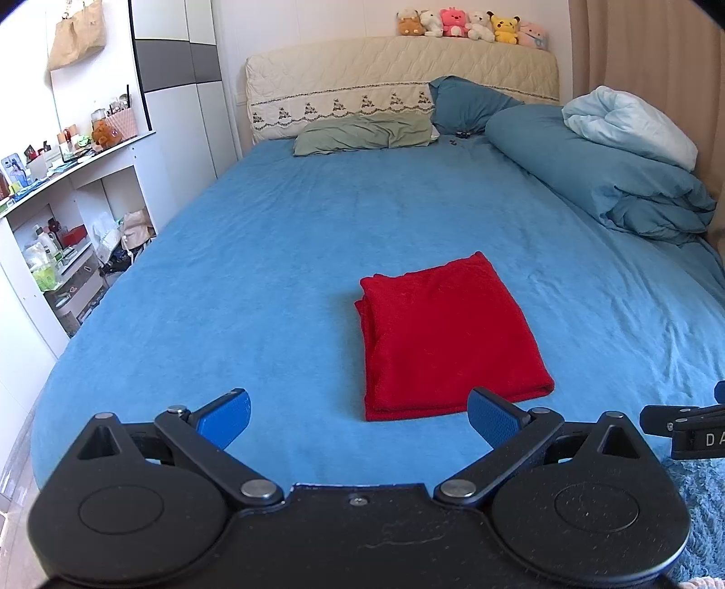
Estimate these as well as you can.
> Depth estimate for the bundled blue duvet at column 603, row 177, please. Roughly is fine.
23 in
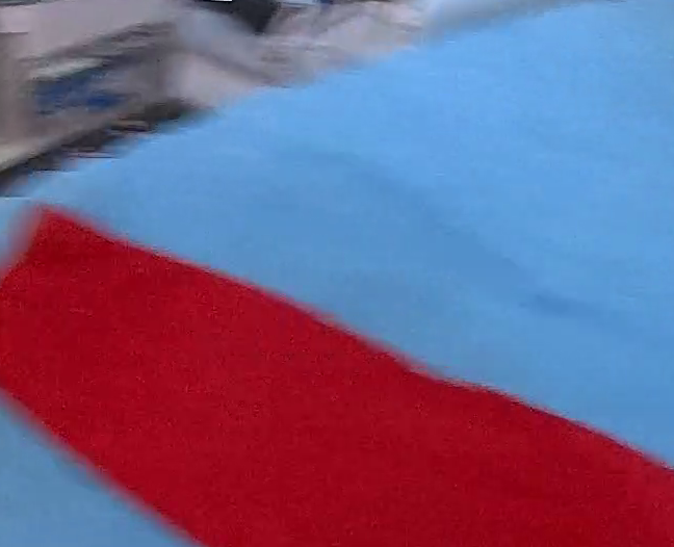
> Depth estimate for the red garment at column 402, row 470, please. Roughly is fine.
11 in
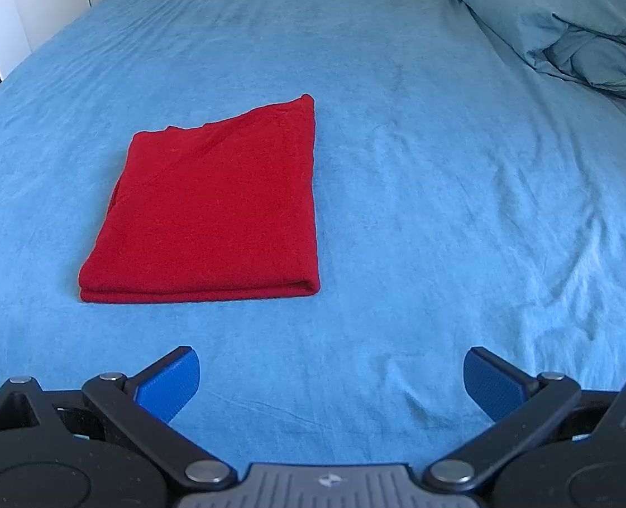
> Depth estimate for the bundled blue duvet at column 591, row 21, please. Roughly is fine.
22 in
